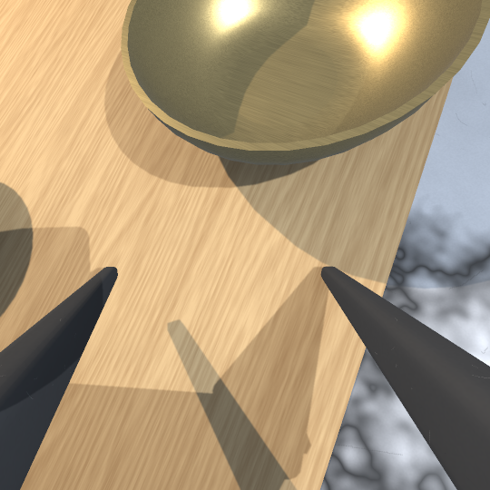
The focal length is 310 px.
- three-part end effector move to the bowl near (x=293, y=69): 40 mm right, 82 mm up, 67 mm forward
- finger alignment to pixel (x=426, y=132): 93 mm right, 53 mm up
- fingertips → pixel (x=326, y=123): 87 mm
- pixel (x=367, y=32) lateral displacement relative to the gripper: 72 mm right
